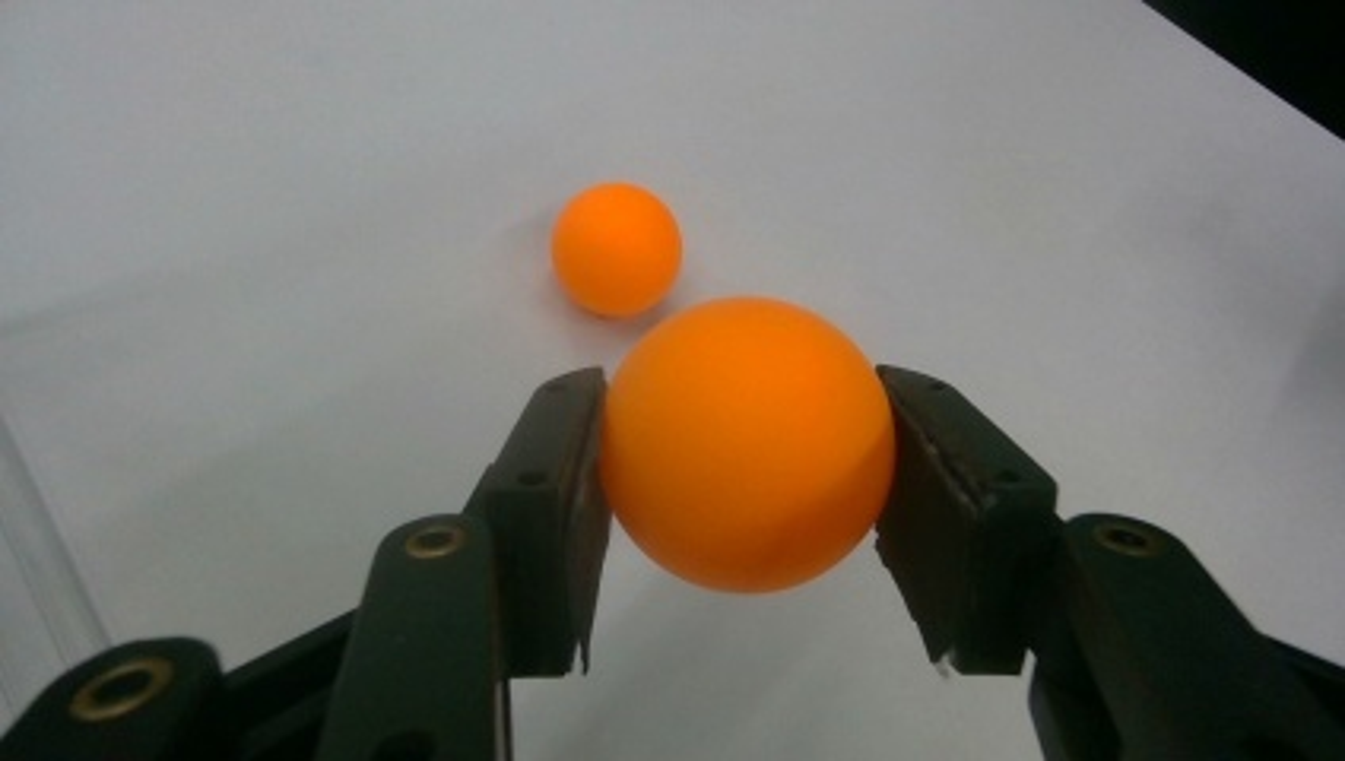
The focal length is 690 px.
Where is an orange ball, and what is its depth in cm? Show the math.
Location: (613, 236)
Endpoints: (616, 185), (616, 315)
Size in the image = 315 - 185 = 130 px
Real size ≈ 3.8 cm
Depth = focal length * real size / size in the image = 690 * 3.8 / 130 = 20.2 cm
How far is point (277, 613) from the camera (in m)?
0.160
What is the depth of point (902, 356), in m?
0.245
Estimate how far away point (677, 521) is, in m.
0.083
